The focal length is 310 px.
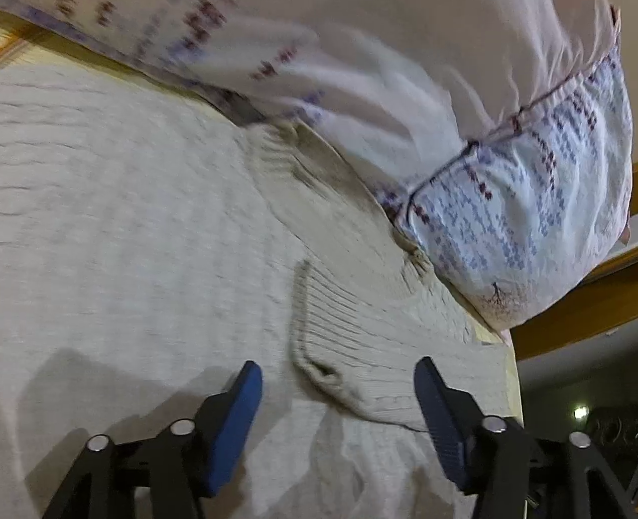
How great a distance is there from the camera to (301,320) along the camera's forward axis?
0.547 feet

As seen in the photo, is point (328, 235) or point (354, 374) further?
point (328, 235)

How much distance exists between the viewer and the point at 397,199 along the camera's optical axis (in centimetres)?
27.1

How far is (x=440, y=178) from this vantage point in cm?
27.6

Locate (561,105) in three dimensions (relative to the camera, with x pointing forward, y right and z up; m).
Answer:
(0.215, 0.243, 0.167)

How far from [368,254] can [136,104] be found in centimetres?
20.0

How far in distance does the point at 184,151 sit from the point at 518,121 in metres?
0.289

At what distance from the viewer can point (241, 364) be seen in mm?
130

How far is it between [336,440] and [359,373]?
4.8 cm

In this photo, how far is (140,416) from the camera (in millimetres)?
88

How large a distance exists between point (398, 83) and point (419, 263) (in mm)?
177

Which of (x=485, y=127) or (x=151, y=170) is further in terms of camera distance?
(x=485, y=127)

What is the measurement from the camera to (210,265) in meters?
0.138

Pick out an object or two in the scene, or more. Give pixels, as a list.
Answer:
- cream cable-knit sweater [114,221]

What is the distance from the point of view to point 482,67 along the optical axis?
0.171 meters

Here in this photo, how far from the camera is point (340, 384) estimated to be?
0.542 ft

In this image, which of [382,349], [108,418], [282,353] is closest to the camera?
[108,418]

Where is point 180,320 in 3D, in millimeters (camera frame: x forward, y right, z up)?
(117, -57, -24)
